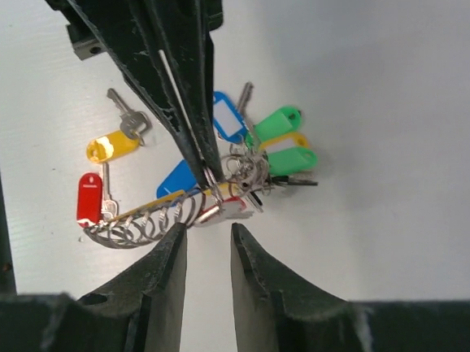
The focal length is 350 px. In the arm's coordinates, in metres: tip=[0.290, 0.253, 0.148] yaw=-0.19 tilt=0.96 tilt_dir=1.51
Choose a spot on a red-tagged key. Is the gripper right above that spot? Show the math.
Red-tagged key: at (90, 181)
Spot straight below the gripper: (238, 220)
Offset right in the image ≈ -0.130 m
Offset up in the image ≈ 0.033 m
Image right, in the arm's axes = (cos(yaw), sin(yaw)) = (cos(-0.19), sin(-0.19)) = (0.982, -0.189)
Image up, in the arm's axes = (-sin(yaw), cos(yaw)) = (0.189, 0.982)
Move = offset right * image right + offset up * image up = -0.130 * (0.982, -0.189) + 0.033 * (0.189, 0.982) = (-0.121, 0.057) m
Goal = tip + move = (0.290, 0.253) + (-0.121, 0.057) = (0.169, 0.310) m
Distance to move = sqrt((-0.121)^2 + 0.057^2) = 0.134 m
Lined up (within 0.02 m)? 0.134 >= 0.02, so no
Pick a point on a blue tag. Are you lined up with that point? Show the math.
Blue tag: at (229, 123)
Spot straight below the gripper: (238, 220)
Offset right in the image ≈ -0.006 m
Offset up in the image ≈ 0.080 m
Image right, in the arm's axes = (cos(yaw), sin(yaw)) = (cos(-0.19), sin(-0.19)) = (0.982, -0.189)
Image up, in the arm's axes = (-sin(yaw), cos(yaw)) = (0.189, 0.982)
Move = offset right * image right + offset up * image up = -0.006 * (0.982, -0.189) + 0.080 * (0.189, 0.982) = (0.009, 0.080) m
Goal = tip + move = (0.290, 0.253) + (0.009, 0.080) = (0.299, 0.333) m
Distance to move = sqrt(0.009^2 + 0.080^2) = 0.081 m
Lined up (within 0.02 m)? 0.081 >= 0.02, so no
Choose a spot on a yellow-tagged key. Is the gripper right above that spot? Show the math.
Yellow-tagged key: at (114, 145)
Spot straight below the gripper: (238, 220)
Offset right in the image ≈ -0.106 m
Offset up in the image ≈ 0.065 m
Image right, in the arm's axes = (cos(yaw), sin(yaw)) = (cos(-0.19), sin(-0.19)) = (0.982, -0.189)
Image up, in the arm's axes = (-sin(yaw), cos(yaw)) = (0.189, 0.982)
Move = offset right * image right + offset up * image up = -0.106 * (0.982, -0.189) + 0.065 * (0.189, 0.982) = (-0.092, 0.084) m
Goal = tip + move = (0.290, 0.253) + (-0.092, 0.084) = (0.198, 0.337) m
Distance to move = sqrt((-0.092)^2 + 0.084^2) = 0.125 m
Lined up (within 0.02 m)? 0.125 >= 0.02, so no
